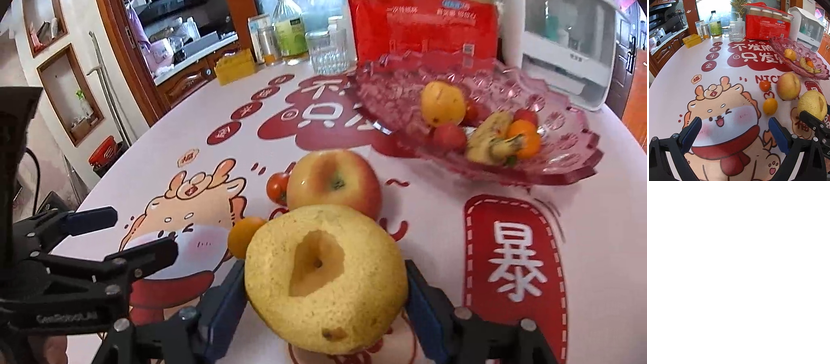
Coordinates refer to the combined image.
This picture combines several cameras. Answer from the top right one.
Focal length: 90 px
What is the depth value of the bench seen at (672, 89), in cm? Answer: 21.9 cm.
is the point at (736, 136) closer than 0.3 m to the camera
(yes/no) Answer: Yes.
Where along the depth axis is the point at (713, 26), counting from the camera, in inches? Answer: 15.6 in.
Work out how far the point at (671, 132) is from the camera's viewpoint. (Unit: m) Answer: 0.140 m.
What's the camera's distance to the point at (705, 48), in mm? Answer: 369 mm.
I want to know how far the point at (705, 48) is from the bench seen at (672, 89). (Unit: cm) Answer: 25.9 cm.
